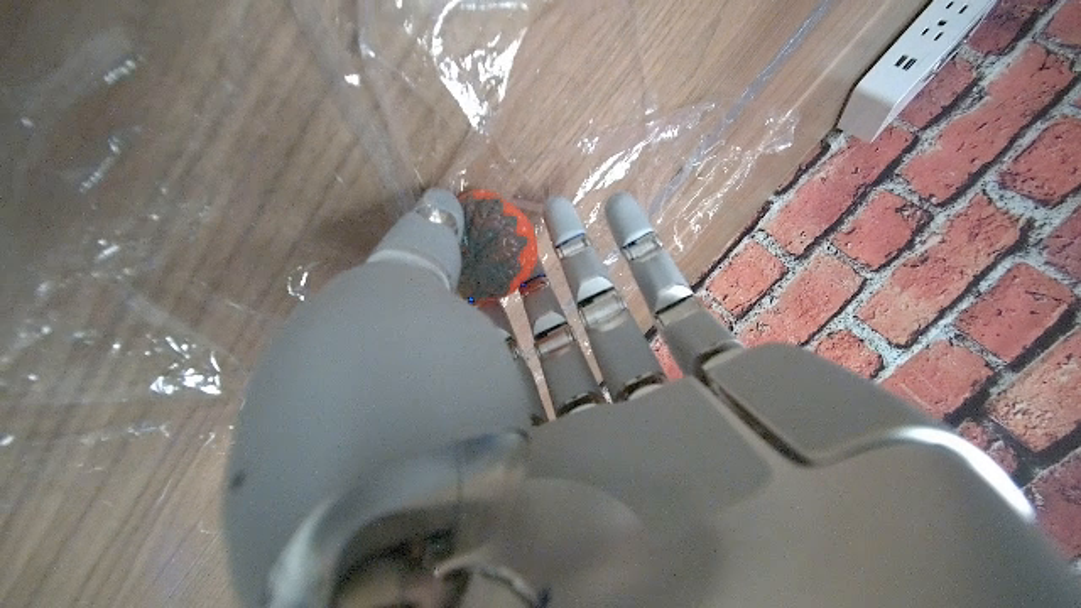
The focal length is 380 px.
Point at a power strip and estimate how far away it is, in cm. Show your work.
Pixel: (923, 61)
Edge pixels: (894, 43), (928, 73)
Size in pixels = √((928 − 894)² + (73 − 43)²) = 45 px
Real size ≈ 4.5 cm
Depth = focal length × real size ÷ size in pixels = 380 × 4.5 ÷ 45 = 38.0 cm
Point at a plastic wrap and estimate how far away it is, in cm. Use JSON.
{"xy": [152, 254], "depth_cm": 10.2}
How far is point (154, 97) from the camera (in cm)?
8.4
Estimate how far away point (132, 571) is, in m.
0.174
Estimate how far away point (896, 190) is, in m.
0.451
